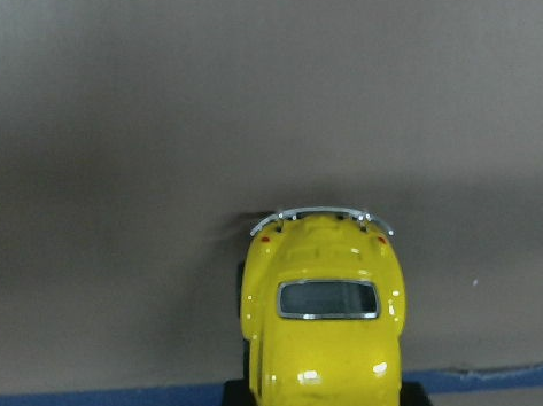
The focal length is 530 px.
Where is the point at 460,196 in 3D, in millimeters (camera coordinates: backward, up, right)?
(-178, 2, 64)

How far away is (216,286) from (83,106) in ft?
0.23

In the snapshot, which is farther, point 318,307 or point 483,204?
point 483,204

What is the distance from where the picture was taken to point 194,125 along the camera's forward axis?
6.56 inches

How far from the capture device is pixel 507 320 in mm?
189

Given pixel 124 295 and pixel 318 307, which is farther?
pixel 124 295

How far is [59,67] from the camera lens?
0.16 metres

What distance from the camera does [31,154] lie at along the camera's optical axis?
0.542 feet

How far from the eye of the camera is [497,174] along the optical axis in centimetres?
17.7

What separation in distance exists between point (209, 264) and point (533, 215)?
11.2 cm

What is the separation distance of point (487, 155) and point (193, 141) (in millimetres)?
96

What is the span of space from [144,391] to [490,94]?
0.15 m

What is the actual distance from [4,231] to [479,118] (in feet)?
0.51

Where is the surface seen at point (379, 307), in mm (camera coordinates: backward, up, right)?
(-145, -29, 30)

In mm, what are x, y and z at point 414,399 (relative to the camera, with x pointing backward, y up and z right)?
(-139, -53, 38)

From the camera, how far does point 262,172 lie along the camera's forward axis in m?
0.17

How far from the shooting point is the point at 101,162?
16.7 cm

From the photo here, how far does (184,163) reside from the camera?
6.65 inches

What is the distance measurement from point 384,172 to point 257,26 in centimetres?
6.1

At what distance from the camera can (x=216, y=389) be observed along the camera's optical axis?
0.19 meters

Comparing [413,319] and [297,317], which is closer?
[297,317]
